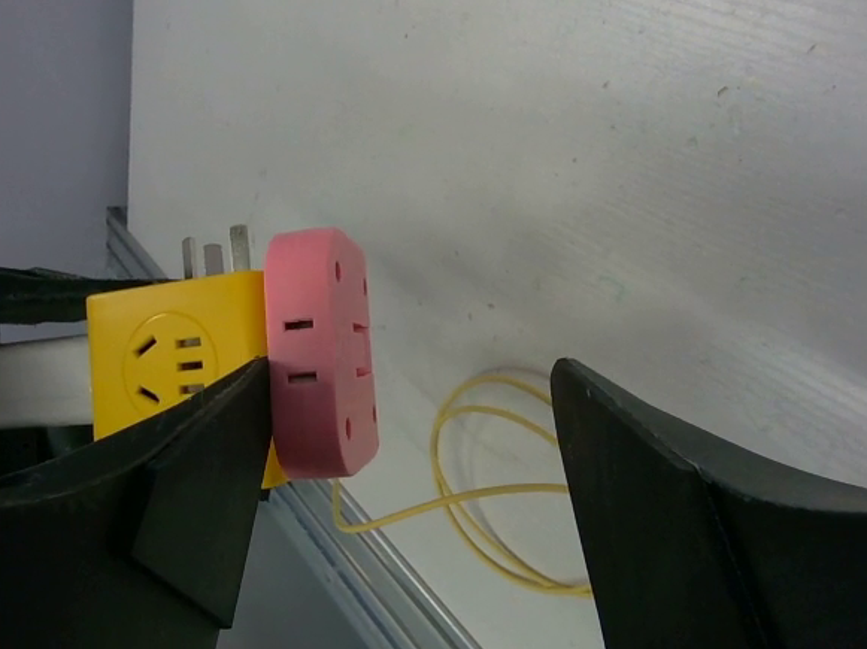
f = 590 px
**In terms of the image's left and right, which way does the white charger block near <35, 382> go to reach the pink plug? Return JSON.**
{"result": "right"}

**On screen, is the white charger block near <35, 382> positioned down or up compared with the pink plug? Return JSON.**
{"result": "down"}

